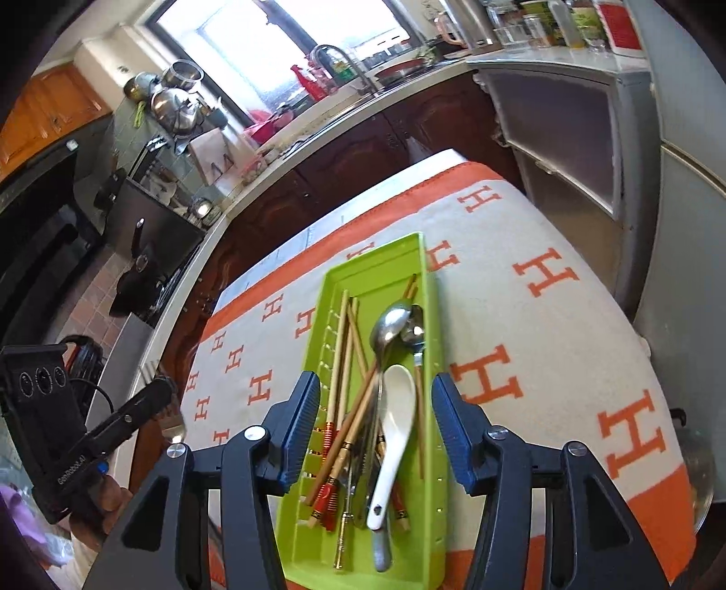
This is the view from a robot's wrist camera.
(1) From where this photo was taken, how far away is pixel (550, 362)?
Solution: 16.6 cm
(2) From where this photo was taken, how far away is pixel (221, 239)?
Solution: 90.9 cm
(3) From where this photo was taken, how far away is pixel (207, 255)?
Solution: 80.9 cm
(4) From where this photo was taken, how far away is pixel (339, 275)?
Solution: 30.4 cm
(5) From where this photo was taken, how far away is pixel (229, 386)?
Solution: 37.8 cm
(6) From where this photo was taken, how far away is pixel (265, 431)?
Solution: 7.8 cm
